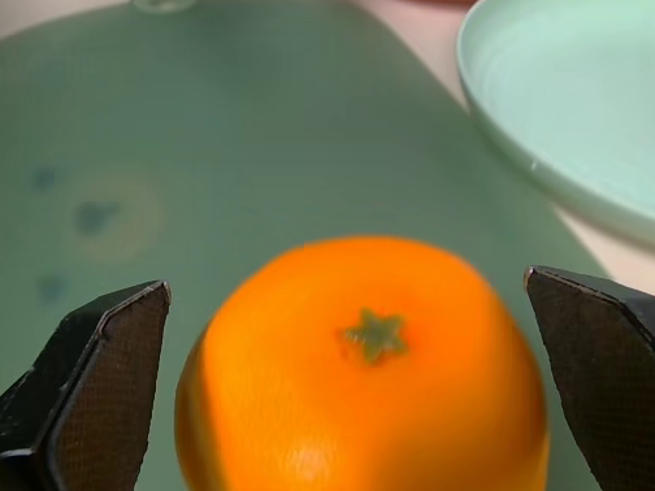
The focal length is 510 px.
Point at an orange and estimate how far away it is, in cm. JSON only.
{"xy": [360, 416], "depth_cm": 7.6}
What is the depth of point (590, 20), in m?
0.26
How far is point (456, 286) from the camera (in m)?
0.09
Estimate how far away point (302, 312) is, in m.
0.09
